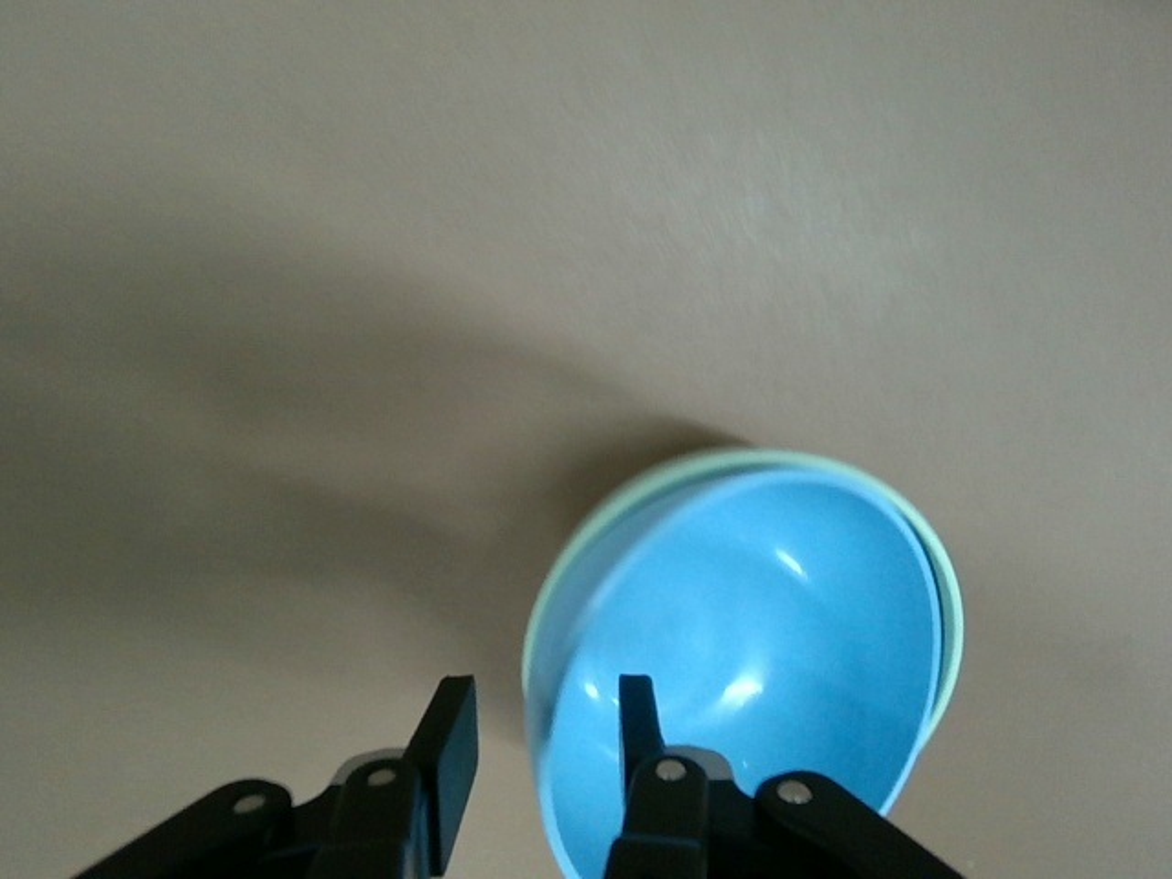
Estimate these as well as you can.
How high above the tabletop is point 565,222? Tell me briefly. Relative to the tabletop, the height of point 565,222 is 0 mm.
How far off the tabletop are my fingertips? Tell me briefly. The fingertips are 94 mm off the tabletop.
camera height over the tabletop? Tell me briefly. The lens's height over the tabletop is 235 mm.
